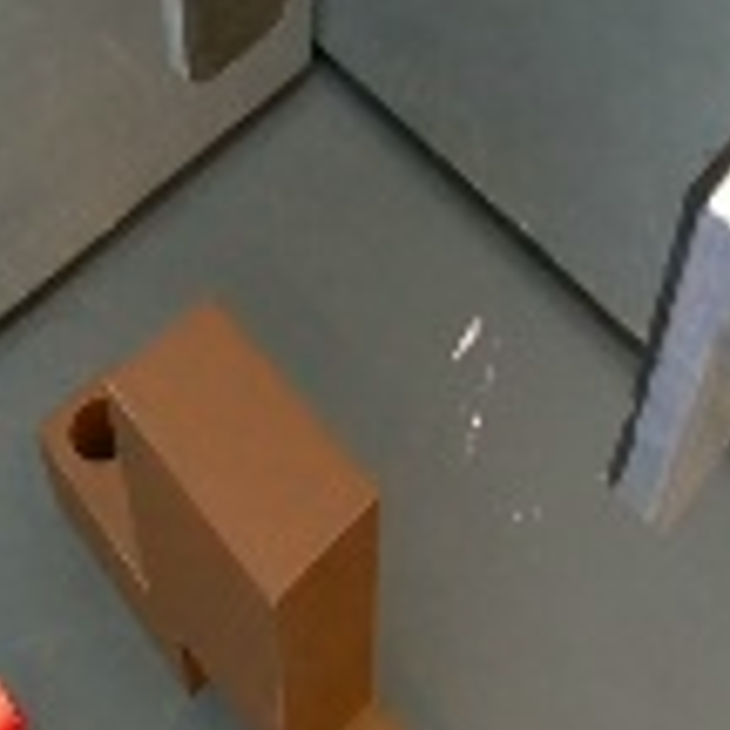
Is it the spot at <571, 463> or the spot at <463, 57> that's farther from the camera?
the spot at <463, 57>
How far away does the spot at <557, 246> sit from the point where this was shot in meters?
0.386 m
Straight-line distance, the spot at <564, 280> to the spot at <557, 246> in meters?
0.011 m
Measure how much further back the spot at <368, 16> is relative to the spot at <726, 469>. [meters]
0.083 m
